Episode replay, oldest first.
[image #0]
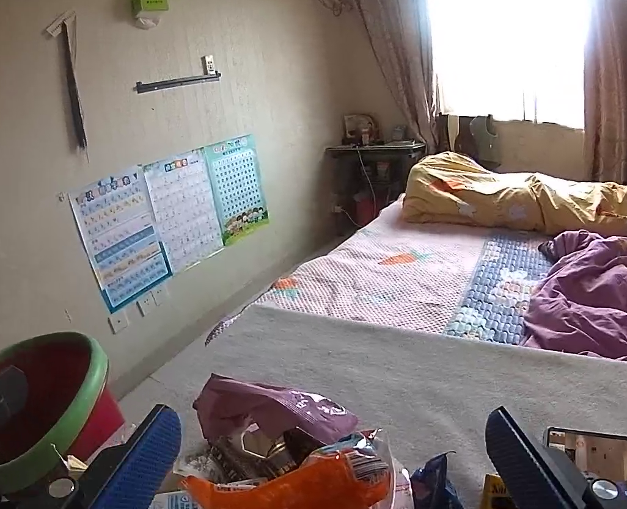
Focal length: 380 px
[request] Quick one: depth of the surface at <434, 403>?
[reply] 0.318 m
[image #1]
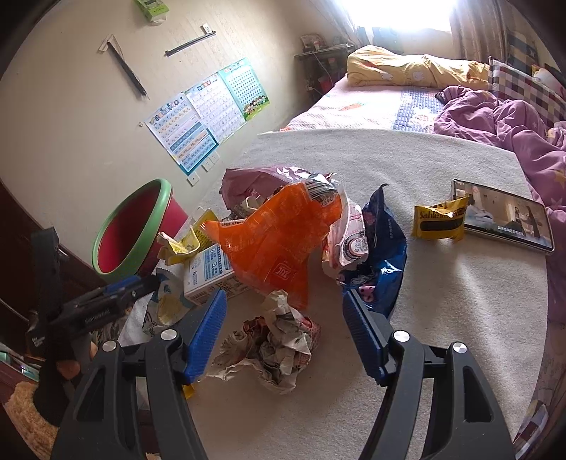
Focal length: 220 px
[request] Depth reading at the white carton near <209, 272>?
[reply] 0.214 m
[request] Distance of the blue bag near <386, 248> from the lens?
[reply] 0.167 m
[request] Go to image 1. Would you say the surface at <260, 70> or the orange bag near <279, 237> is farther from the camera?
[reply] the surface at <260, 70>
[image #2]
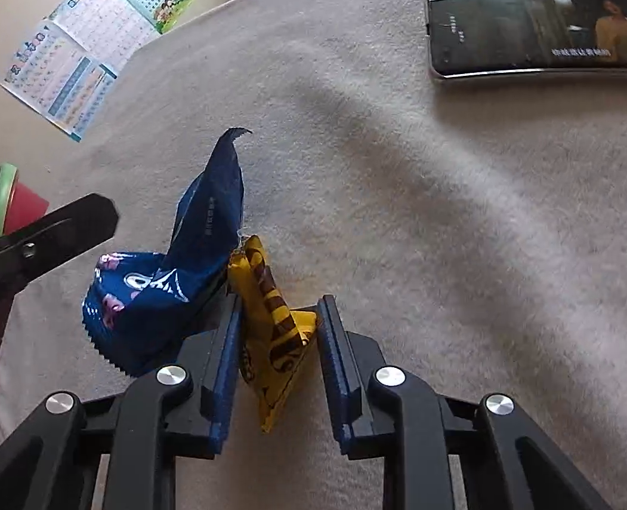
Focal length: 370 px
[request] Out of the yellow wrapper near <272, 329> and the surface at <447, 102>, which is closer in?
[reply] the yellow wrapper near <272, 329>
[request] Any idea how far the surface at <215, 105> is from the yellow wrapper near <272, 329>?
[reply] 0.194 m
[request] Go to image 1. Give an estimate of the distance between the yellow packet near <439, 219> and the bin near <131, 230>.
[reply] 0.600 m
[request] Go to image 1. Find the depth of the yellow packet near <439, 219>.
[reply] 0.161 m
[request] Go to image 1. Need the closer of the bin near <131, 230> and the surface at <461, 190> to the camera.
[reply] the surface at <461, 190>
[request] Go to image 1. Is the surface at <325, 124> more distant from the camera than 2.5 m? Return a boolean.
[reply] false
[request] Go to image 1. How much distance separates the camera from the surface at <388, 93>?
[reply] 1.066 m
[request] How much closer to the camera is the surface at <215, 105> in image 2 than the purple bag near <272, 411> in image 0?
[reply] 0.039 m
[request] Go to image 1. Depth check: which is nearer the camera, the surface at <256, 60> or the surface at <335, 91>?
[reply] the surface at <335, 91>
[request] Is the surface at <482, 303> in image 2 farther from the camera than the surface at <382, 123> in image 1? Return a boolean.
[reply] false
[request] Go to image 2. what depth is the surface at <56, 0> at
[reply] 1.068 m
